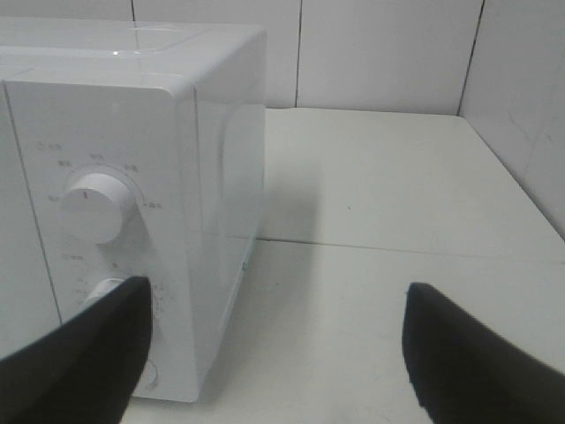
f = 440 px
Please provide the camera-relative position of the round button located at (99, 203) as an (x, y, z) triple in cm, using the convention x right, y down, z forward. (-10.0, 0.4, 24.2)
